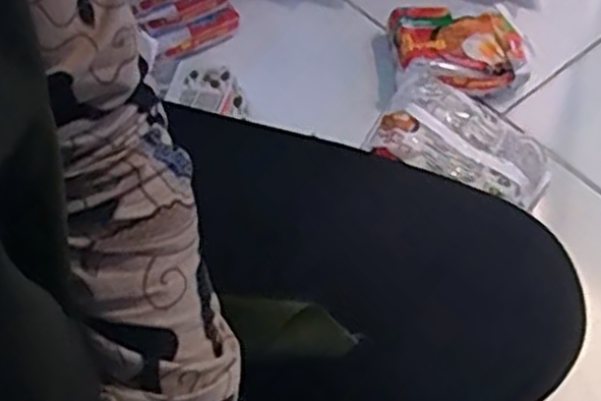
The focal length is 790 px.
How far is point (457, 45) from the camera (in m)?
0.743
